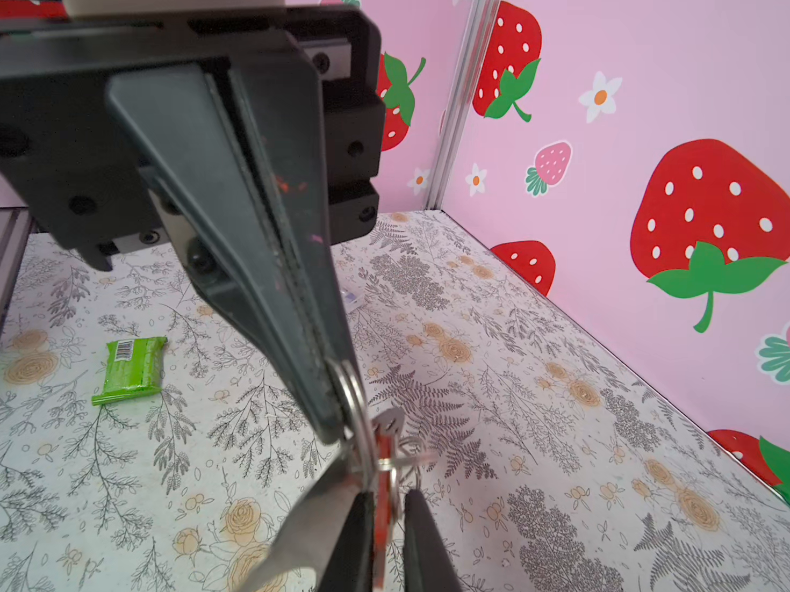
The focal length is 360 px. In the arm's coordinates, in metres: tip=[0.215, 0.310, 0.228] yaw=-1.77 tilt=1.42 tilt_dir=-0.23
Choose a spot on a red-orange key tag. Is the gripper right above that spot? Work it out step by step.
Red-orange key tag: at (383, 512)
Going straight down, the gripper lands at: (384, 513)
Error right in the picture ≈ -0.002 m
Error up in the picture ≈ -0.004 m
Picture right, in the arm's axes = (cos(yaw), sin(yaw)) = (cos(-1.77), sin(-1.77)) = (-0.198, -0.980)
Picture up, in the arm's axes = (-sin(yaw), cos(yaw)) = (0.980, -0.198)
Move = error right · picture right + error up · picture up = -0.002 · (-0.198, -0.980) + (-0.004) · (0.980, -0.198) = (-0.004, 0.003) m
Target = tip + move = (0.215, 0.310) + (-0.004, 0.003) = (0.211, 0.313) m
Distance to move = √((-0.004)² + 0.003²) = 0.005 m
Lined up (within 0.02 m)? 0.005 < 0.02, so yes
